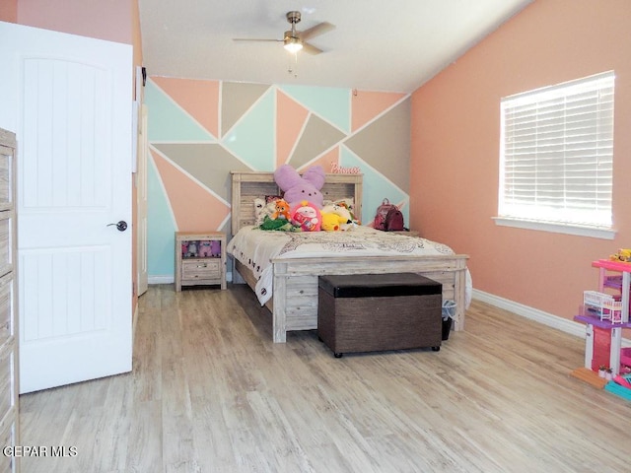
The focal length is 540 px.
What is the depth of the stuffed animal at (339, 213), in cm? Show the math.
Endpoints: (323, 206), (352, 221)
Actual span ≈ 34.3 cm
Span in pixels = √((352 − 323)² + (221 − 206)²) = 33 px
Depth = focal length × actual span / span in pixels = 540 × 34.3 / 33 = 561.3 cm
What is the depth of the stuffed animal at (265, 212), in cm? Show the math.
Endpoints: (259, 198), (259, 225)
Actual span ≈ 30.4 cm
Span in pixels = 225 − 198 = 27 px
Depth = focal length × actual span / span in pixels = 540 × 30.4 / 27 = 608.0 cm
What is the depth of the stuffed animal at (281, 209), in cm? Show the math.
Endpoints: (282, 198), (282, 218)
Actual span ≈ 20.9 cm
Span in pixels = 218 − 198 = 20 px
Depth = focal length × actual span / span in pixels = 540 × 20.9 / 20 = 564.3 cm
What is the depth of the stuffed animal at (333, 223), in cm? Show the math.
Endpoints: (321, 221), (346, 221)
Actual span ≈ 25.5 cm
Span in pixels = 346 − 321 = 25 px
Depth = focal length × actual span / span in pixels = 540 × 25.5 / 25 = 550.8 cm
